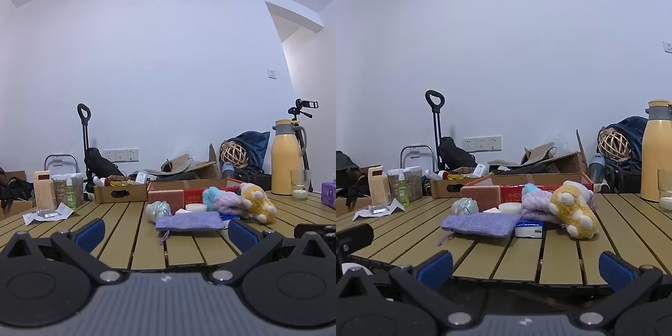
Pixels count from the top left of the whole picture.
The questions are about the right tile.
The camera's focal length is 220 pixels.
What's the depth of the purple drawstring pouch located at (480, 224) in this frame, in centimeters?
37.3 cm
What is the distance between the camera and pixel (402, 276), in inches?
2.9 in
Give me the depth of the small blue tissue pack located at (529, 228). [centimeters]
38.4 cm
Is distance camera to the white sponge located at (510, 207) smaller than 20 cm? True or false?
false
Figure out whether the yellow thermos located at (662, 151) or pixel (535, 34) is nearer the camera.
the yellow thermos located at (662, 151)
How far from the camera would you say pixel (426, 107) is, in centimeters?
145.4 cm
